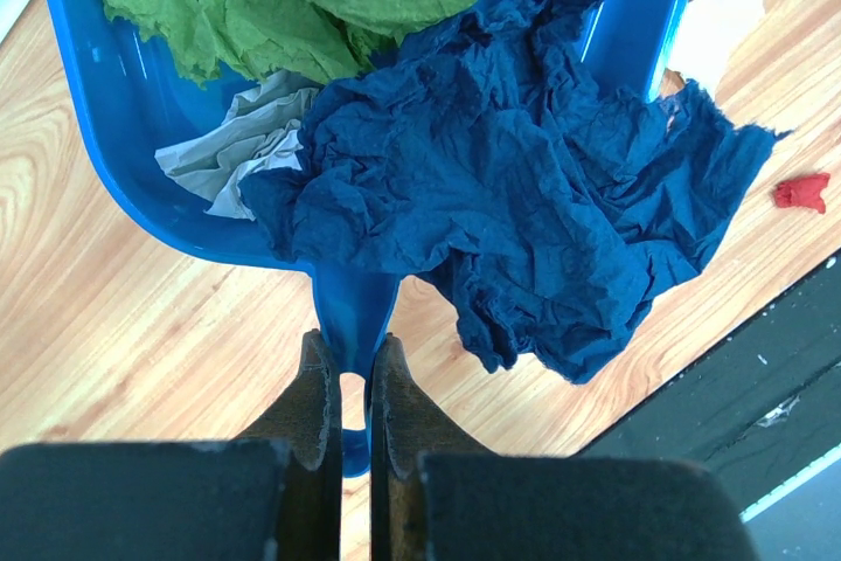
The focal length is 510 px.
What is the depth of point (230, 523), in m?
0.031
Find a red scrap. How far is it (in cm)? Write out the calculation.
Position in the image: (797, 193)
Edges: (778, 187), (820, 192)
Size in pixels = sqrt((820 - 778)**2 + (192 - 187)**2) = 42 px
Real size ~ 2.4 cm
Depth = focal length * real size / size in pixels = 510 * 2.4 / 42 = 29.1 cm
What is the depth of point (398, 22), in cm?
11.0
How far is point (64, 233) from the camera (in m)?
0.297
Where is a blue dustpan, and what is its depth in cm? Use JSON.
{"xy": [143, 110], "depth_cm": 11.6}
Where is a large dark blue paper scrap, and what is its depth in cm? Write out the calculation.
Position in the image: (498, 181)
Edges: (363, 77), (661, 292)
Size in pixels = sqrt((661 - 363)**2 + (292 - 77)**2) = 367 px
Real size ~ 7.4 cm
Depth = focal length * real size / size in pixels = 510 * 7.4 / 367 = 10.3 cm
